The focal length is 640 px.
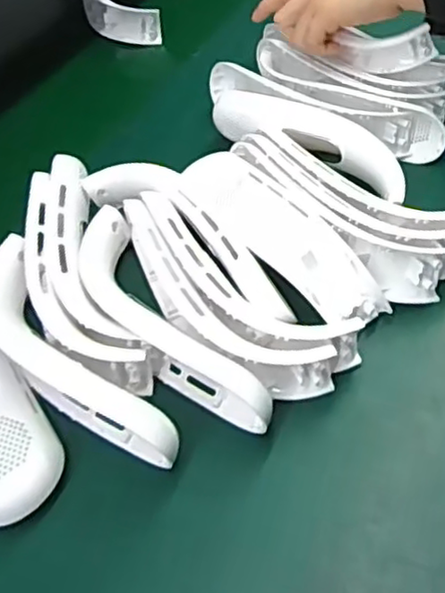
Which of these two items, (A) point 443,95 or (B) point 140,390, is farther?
(A) point 443,95

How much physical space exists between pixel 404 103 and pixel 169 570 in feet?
1.168

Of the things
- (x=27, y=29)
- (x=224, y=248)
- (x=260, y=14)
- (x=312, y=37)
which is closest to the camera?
(x=224, y=248)

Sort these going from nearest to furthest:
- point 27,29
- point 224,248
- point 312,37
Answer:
point 224,248 < point 312,37 < point 27,29

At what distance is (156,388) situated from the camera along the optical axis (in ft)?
1.448

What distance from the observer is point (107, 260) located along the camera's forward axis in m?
0.475

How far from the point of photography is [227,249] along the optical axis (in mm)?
437

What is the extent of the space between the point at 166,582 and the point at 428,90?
0.398 m

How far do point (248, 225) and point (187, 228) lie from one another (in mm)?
42

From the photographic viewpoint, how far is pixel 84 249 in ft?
1.538

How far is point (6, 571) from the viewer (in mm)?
414

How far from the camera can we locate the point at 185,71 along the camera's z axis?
675mm

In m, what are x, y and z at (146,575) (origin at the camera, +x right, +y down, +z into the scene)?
(-0.035, 0.139, 0.397)

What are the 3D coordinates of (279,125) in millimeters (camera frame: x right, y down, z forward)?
(46, -140, 511)

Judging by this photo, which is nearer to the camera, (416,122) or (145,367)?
(145,367)

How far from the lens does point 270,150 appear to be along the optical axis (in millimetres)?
487

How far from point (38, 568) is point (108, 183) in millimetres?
250

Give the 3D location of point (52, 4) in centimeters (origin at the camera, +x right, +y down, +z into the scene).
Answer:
(-42.6, -72.9, 156.9)

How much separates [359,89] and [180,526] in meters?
0.336

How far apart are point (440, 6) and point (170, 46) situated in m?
0.378

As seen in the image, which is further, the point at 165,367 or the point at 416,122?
the point at 416,122

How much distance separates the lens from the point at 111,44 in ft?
2.450

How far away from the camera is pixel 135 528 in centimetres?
40.8
